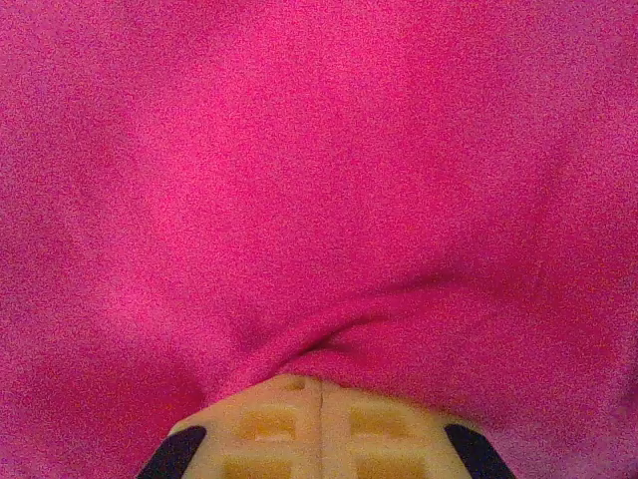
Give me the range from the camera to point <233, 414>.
67 mm.
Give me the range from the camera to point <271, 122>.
80 mm.
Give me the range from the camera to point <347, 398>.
72 mm.
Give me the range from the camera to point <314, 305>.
87 mm.
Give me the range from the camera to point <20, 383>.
93 mm.
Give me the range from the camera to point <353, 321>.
84 mm.
